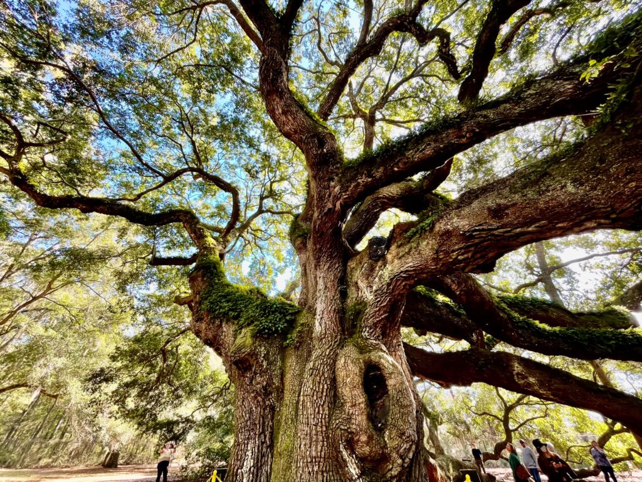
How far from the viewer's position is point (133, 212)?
5.73 m

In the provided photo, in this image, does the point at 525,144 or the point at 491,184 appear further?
the point at 525,144

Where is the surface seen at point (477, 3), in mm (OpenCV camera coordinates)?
(3827, -5806, 6211)

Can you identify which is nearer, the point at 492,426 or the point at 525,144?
the point at 525,144

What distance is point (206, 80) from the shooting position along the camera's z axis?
6.63 metres

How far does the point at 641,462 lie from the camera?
9.45 metres

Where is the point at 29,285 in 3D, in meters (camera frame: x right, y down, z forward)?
(-18.37, 2.83, 16.02)

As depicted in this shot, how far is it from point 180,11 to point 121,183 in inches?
182

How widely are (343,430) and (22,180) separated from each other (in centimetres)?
764

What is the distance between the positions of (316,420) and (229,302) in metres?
2.36

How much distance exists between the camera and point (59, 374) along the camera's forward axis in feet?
46.4

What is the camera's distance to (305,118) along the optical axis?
14.5 feet

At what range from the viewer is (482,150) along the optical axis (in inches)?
273

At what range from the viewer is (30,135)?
249 inches

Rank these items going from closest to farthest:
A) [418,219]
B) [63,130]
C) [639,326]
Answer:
[418,219] → [639,326] → [63,130]

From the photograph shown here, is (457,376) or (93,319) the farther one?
(93,319)

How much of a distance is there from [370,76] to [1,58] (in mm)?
8694

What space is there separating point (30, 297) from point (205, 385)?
1229 centimetres

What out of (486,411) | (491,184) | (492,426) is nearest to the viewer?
(491,184)

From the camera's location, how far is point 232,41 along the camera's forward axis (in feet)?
22.2

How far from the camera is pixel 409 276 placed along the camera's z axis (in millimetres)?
3227

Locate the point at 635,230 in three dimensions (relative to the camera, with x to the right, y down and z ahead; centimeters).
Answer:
(282, -10, 228)

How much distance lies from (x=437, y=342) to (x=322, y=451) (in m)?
7.71
